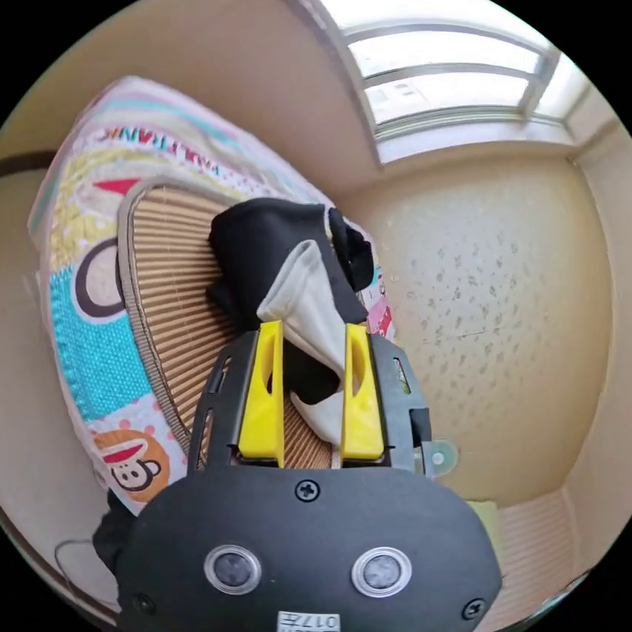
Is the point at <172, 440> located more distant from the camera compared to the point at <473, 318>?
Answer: no
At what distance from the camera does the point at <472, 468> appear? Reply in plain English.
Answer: 6.1 ft, roughly.
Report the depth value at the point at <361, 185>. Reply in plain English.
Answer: Close to 6.1 ft.
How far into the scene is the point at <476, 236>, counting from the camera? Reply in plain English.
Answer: That's 5.2 ft.
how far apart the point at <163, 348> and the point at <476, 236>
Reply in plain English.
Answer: Best guess: 7.7 ft.
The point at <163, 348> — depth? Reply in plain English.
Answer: The camera is 0.8 ft from the point at <163, 348>.
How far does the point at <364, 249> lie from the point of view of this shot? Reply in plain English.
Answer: It's 3.4 ft away.
